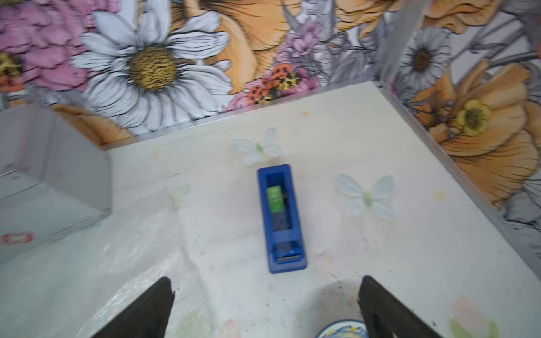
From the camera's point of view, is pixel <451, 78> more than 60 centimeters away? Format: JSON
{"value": false}

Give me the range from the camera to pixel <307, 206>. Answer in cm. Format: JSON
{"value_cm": 35.0}

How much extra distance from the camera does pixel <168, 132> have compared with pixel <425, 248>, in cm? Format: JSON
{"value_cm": 17.0}

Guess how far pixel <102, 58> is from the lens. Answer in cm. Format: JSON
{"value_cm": 37.3}

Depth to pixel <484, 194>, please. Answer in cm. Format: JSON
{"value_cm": 36.1}

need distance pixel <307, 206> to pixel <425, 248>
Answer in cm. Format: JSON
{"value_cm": 19.3}

